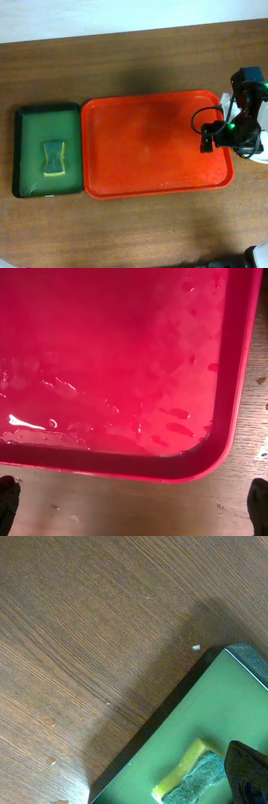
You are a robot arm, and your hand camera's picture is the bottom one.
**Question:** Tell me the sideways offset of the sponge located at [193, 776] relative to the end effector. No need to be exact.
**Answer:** Just about 10 centimeters to the right.

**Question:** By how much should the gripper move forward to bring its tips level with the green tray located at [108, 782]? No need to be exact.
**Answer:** 13 centimeters forward.

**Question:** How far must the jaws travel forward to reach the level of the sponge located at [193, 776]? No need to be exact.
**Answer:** Roughly 14 centimeters ahead of the tips.

